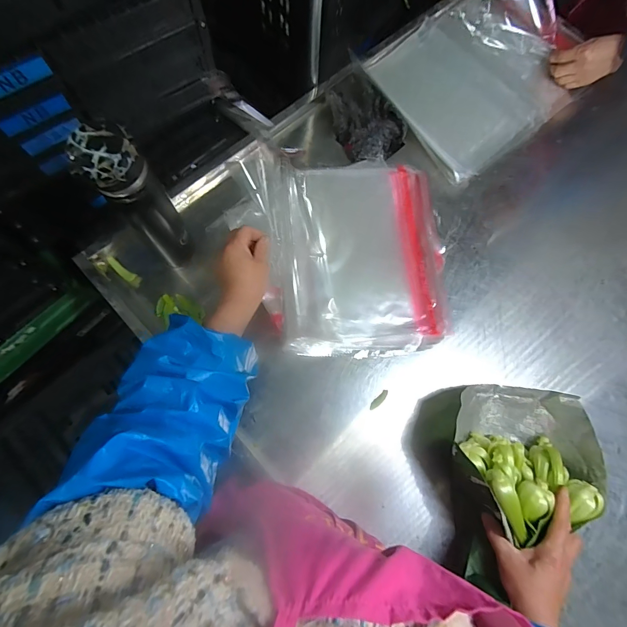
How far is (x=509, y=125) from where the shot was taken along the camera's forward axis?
2.205 feet

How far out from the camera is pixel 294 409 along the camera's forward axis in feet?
1.77

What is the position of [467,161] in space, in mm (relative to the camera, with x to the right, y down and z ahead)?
(291, -287, 665)

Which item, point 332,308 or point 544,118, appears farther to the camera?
point 544,118

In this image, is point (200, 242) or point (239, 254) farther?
point (200, 242)

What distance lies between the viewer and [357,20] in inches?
28.02

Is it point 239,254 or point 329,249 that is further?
point 329,249

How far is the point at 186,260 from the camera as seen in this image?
1.939ft

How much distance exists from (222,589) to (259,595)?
27mm

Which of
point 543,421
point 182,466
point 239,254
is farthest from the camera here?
point 543,421

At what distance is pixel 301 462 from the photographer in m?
0.52

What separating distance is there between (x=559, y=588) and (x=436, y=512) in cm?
15.4

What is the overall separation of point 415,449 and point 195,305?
418 mm

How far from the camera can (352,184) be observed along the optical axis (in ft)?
2.05

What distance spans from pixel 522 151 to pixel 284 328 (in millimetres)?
577

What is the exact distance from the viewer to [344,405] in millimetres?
541

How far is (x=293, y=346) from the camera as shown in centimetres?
54.9

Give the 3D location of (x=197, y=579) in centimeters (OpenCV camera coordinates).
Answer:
(-5.6, 12.8, 16.9)

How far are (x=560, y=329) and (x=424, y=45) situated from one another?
1.990 feet

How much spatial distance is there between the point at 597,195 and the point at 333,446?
2.256 feet

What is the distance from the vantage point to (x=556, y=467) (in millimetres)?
465

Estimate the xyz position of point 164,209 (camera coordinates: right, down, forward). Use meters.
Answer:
(-0.211, -0.147, 0.499)

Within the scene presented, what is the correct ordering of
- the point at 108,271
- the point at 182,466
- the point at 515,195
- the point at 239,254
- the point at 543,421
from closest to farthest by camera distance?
the point at 182,466, the point at 239,254, the point at 543,421, the point at 108,271, the point at 515,195
